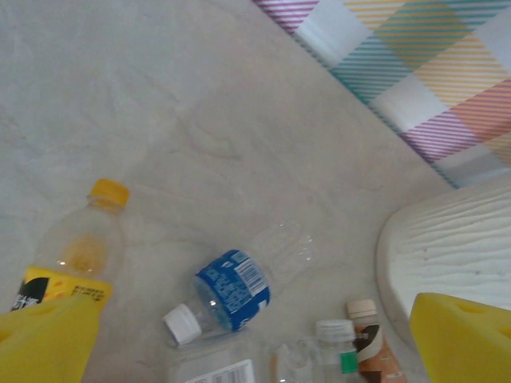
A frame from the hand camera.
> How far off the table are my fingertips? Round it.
I'd estimate 23 cm.
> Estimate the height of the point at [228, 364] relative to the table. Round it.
It's 5 cm up.
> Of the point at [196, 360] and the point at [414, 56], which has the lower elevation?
It's the point at [196, 360].
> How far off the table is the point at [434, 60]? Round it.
It's 11 cm up.
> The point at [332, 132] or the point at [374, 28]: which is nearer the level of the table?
The point at [332, 132] is lower.
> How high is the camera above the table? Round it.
It's 32 cm up.
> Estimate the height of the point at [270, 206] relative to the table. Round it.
Its height is 0 cm.
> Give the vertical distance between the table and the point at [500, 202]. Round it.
It's 16 cm up.
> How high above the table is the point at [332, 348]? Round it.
It's 3 cm up.
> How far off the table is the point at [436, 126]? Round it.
Its height is 4 cm.
